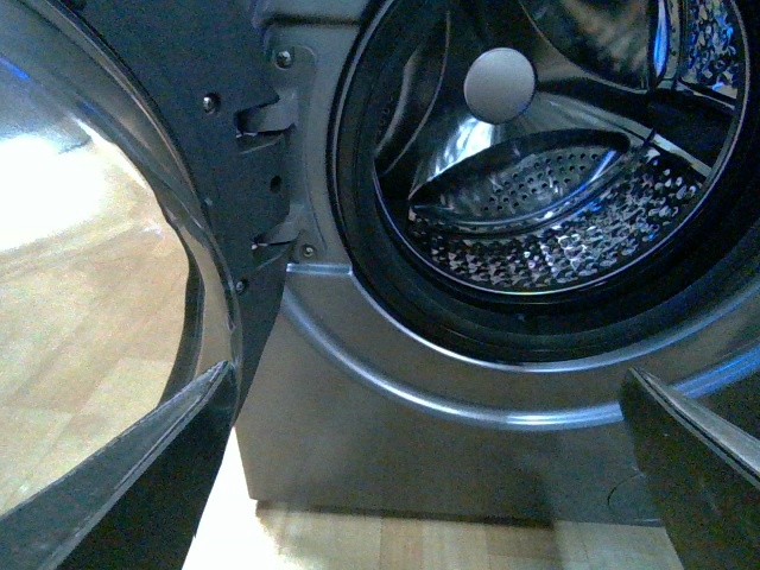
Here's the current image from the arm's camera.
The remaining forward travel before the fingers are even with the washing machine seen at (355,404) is 12 in.
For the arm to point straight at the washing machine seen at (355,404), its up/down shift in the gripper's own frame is 11 in down.
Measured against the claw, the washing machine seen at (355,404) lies left.
